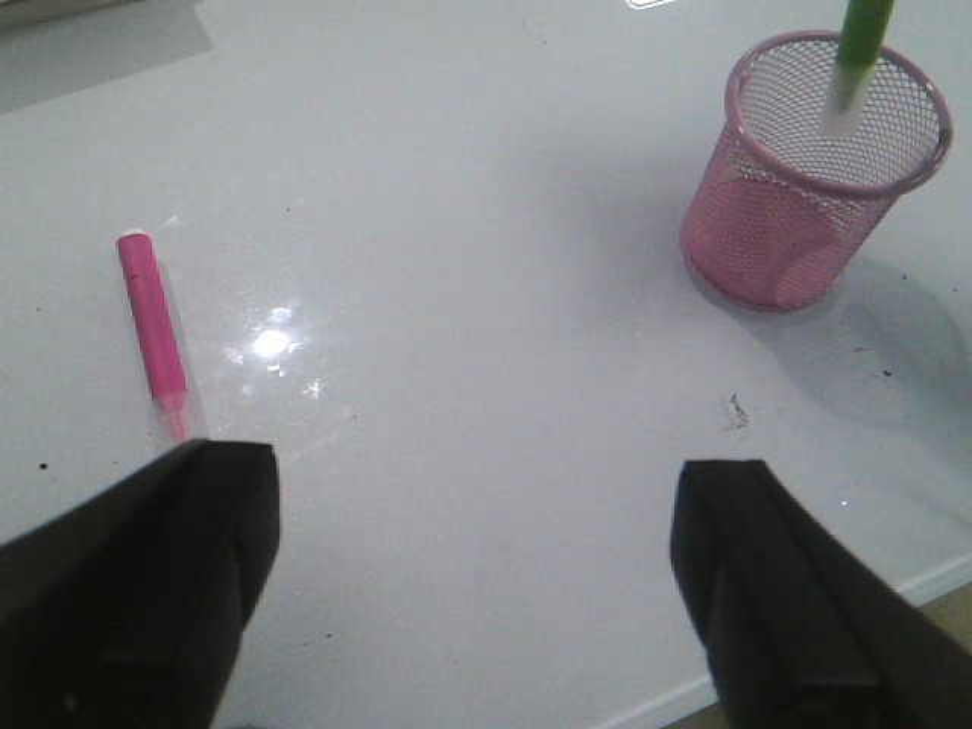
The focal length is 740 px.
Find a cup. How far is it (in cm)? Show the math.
Position in the image: (792, 198)
Opposite edges: (715, 145), (893, 202)
Span in pixels = sqrt((893 - 715)**2 + (202 - 145)**2) = 187 px
Real span ~ 7.4 cm
Depth = focal length * real span / span in pixels = 740 * 7.4 / 187 = 29.3 cm
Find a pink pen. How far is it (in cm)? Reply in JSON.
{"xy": [154, 325], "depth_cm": 35.2}
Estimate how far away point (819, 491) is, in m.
0.329
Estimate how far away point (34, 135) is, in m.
0.424
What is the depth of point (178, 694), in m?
0.073
